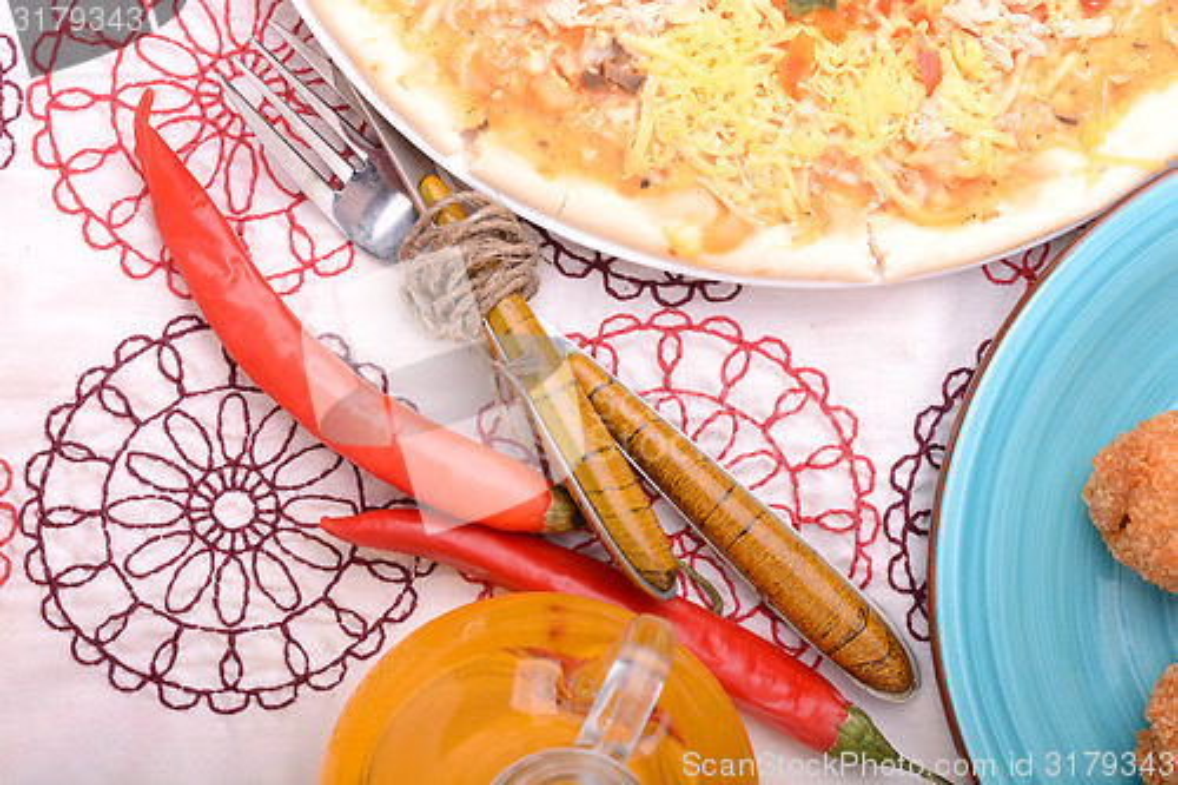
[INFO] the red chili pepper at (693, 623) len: 5.9 inches.
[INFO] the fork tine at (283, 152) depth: 14.2 inches.
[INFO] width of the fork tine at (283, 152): 0.2 inches.
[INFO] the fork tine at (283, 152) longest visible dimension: 1.6 inches.
